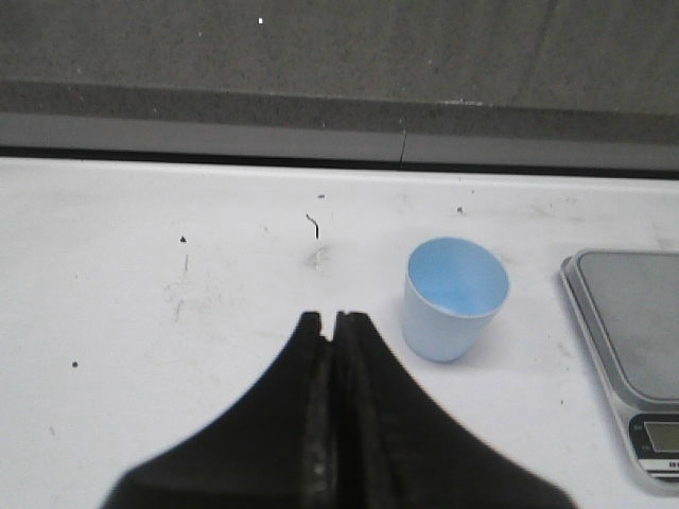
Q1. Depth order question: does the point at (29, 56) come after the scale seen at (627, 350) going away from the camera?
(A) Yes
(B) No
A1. A

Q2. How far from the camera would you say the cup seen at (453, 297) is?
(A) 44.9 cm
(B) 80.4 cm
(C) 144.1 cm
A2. A

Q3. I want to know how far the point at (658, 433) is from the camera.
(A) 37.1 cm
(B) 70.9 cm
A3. A

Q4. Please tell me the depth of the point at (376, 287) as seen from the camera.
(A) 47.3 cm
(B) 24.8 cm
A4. A

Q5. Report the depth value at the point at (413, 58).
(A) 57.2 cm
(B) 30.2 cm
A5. A

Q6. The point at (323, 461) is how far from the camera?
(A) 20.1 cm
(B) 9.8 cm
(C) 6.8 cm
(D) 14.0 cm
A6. C

